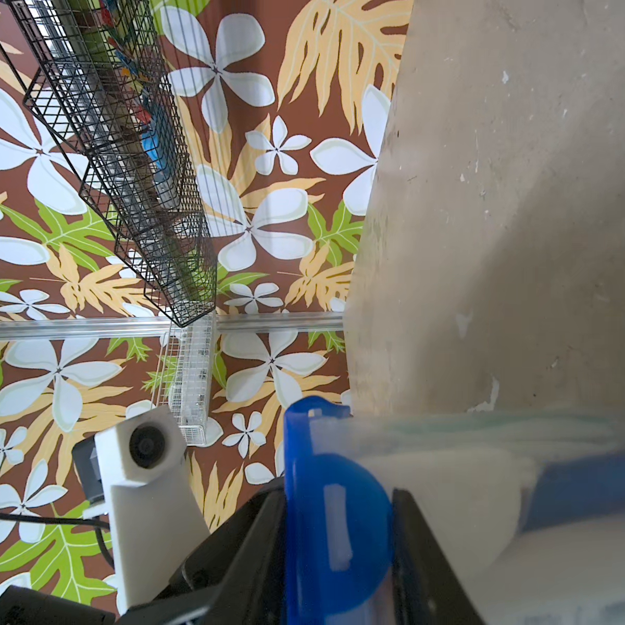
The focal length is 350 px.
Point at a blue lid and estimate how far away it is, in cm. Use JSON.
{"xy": [325, 591], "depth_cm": 7.8}
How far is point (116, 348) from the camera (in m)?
0.888
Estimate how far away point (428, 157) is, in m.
0.353
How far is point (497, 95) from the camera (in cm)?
23.8
